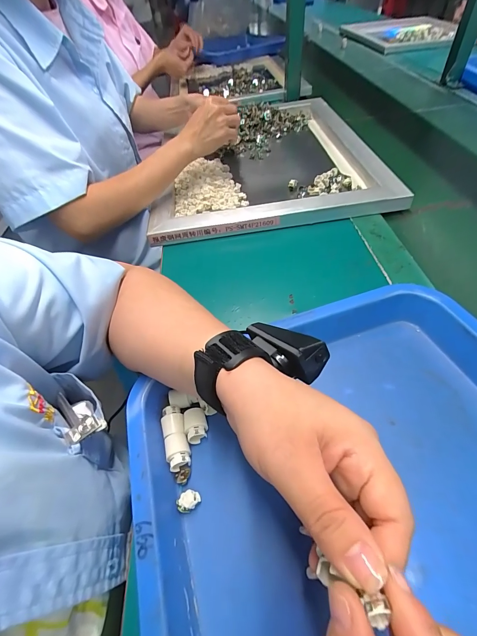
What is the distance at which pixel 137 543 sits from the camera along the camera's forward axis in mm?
207

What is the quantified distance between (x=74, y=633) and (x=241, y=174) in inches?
26.17

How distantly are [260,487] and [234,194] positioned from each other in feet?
1.558

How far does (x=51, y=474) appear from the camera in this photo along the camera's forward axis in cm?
18.8

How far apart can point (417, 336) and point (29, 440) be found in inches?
14.36

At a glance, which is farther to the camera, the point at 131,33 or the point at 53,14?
the point at 131,33

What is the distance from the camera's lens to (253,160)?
656 mm

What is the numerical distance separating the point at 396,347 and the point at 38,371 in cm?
34.2

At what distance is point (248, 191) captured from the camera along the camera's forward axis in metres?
0.580

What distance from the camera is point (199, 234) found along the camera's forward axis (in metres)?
0.479

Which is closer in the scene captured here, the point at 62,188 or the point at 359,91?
the point at 62,188

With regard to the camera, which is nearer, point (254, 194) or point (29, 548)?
point (29, 548)

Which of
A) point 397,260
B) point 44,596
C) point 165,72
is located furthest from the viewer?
point 165,72

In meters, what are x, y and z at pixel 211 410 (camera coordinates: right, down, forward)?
(-0.026, 0.088, 0.288)

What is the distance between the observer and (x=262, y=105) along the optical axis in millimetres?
737

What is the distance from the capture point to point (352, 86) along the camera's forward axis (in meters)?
1.023

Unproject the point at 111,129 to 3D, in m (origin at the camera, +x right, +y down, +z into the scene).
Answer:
(-0.221, -0.327, 0.521)

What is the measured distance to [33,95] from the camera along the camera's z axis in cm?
38.7

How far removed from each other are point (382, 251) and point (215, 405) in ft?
1.136

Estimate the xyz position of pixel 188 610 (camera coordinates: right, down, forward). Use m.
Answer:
(-0.033, 0.197, 0.202)

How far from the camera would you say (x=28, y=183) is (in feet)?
1.300

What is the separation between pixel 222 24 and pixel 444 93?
52.80 inches

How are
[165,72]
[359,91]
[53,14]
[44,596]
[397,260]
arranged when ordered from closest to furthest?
[44,596], [397,260], [53,14], [359,91], [165,72]
